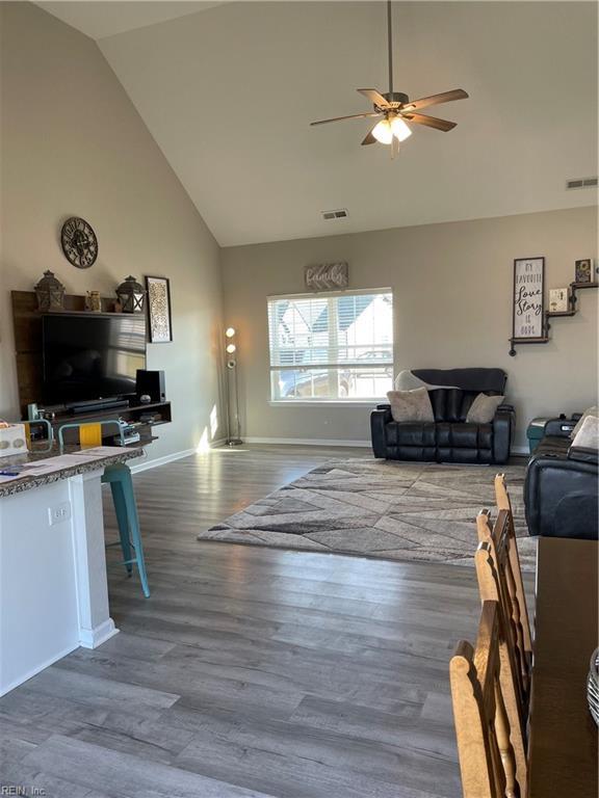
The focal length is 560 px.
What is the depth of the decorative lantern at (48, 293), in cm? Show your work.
Opposite edges: (50, 270), (50, 312)
Actual size ≈ 36.2 cm
Size in pixels = 312 - 270 = 42 px
Distance = focal length × actual size / size in pixels = 560 × 36.2 / 42 = 482.7 cm
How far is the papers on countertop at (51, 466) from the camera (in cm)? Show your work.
Opposite edges: (21, 472), (85, 457)
Actual size ≈ 29.6 cm
Size in pixels = √((85 - 21)² + (472 - 457)²) = 66 px
Distance = focal length × actual size / size in pixels = 560 × 29.6 / 66 = 251.2 cm
